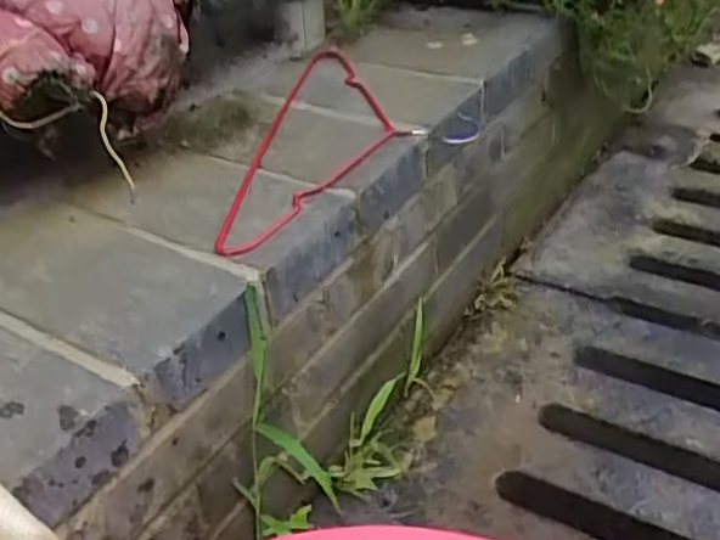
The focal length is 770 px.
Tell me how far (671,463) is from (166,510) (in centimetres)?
47.3

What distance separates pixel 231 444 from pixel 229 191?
0.677 feet

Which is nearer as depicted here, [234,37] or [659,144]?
[234,37]

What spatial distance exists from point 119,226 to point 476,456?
1.326 feet

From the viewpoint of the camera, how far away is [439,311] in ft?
2.777

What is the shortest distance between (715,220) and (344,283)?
2.113 ft

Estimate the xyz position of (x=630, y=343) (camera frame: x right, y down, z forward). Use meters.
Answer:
(0.302, 0.082, 0.859)

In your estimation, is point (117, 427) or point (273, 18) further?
point (273, 18)

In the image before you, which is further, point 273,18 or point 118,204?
point 273,18

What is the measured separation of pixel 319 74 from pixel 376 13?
144 mm

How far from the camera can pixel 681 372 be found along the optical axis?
82.7cm

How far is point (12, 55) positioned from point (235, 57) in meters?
0.355

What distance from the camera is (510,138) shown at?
88.7 centimetres

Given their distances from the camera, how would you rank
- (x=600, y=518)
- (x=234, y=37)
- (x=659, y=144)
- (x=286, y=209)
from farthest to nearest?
(x=659, y=144)
(x=234, y=37)
(x=600, y=518)
(x=286, y=209)

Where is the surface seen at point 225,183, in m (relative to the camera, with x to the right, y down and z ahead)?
(-0.114, -0.074, 0.653)

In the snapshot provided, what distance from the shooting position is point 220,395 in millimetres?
554

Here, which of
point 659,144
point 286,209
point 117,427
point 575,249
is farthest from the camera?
point 659,144

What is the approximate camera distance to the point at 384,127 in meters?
0.702

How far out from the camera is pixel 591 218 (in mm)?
1057

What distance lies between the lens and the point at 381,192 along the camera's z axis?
659 mm

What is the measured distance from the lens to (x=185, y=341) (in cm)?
50.1

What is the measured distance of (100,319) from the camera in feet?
1.699

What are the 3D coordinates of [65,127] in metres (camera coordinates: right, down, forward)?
(-0.235, -0.114, 0.614)
